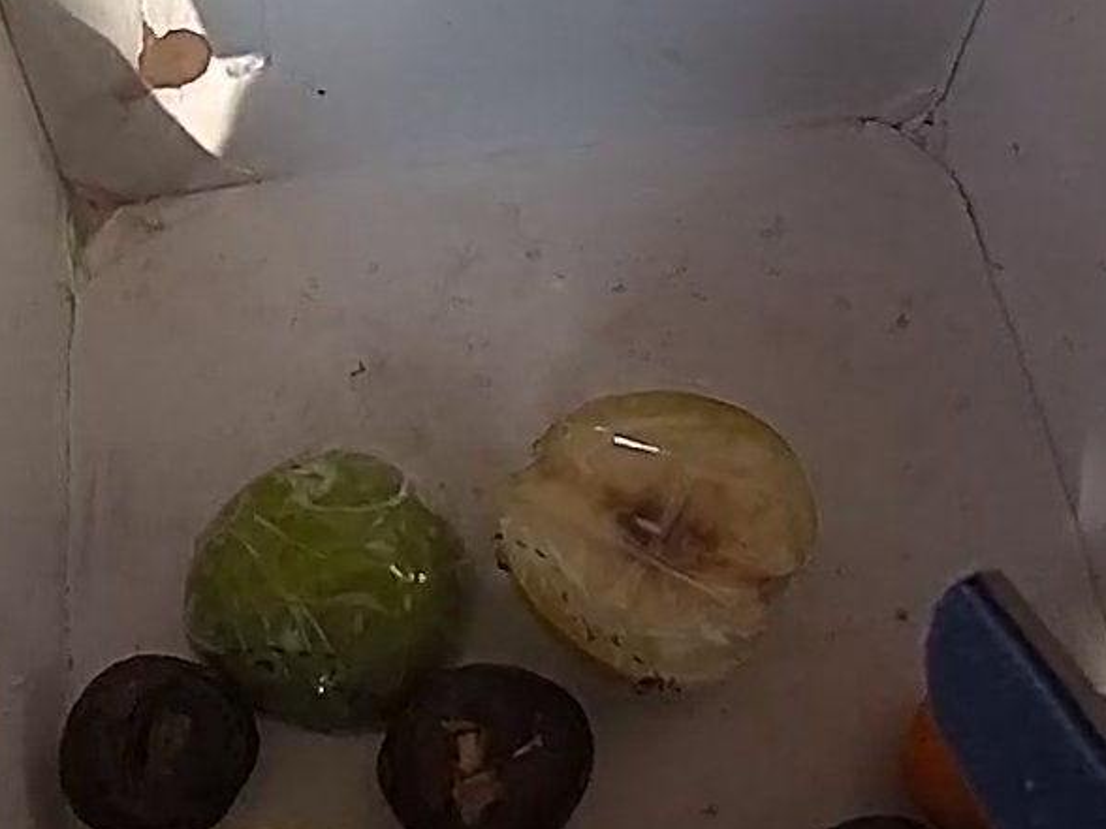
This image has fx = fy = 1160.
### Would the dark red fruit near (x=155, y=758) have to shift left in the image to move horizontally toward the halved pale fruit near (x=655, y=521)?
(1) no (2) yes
1

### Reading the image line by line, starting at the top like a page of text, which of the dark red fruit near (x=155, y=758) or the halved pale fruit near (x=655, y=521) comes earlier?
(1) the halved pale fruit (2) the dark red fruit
1

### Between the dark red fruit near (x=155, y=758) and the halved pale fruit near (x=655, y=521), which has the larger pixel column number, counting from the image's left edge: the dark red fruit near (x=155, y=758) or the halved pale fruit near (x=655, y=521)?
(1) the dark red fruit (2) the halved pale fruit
2

